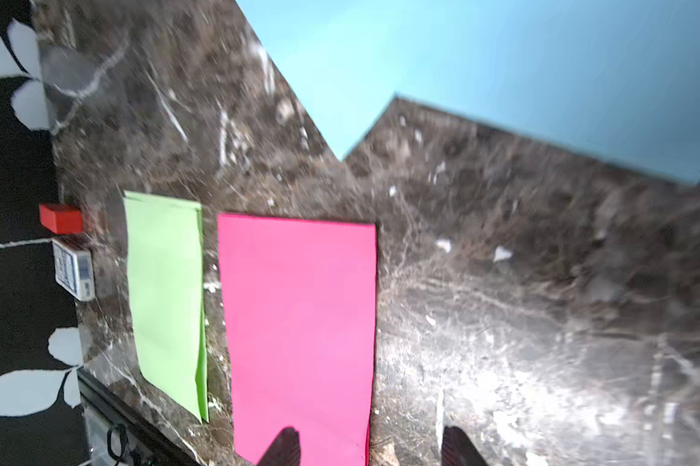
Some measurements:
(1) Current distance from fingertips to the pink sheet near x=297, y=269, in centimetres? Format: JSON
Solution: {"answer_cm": 14.1}
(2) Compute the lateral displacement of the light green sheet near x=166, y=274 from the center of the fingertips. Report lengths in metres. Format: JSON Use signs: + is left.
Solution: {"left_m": 0.210}
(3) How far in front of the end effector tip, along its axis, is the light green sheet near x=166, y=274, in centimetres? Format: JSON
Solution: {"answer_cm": 21.5}
